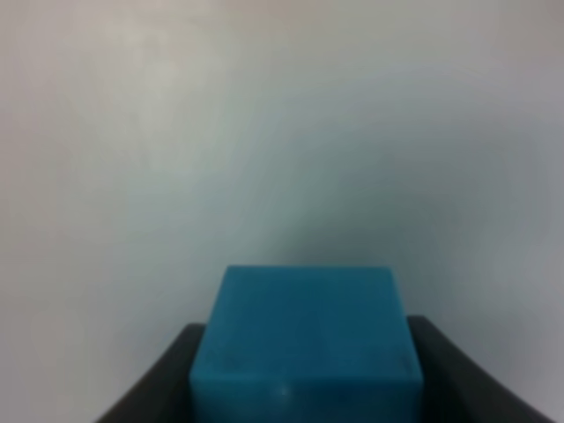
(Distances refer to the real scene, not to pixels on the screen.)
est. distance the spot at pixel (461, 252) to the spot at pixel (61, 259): 0.161 m
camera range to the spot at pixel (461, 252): 0.227 m
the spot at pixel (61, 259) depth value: 0.207 m
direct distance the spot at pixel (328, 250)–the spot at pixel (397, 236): 0.029 m
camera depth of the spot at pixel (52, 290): 0.208 m
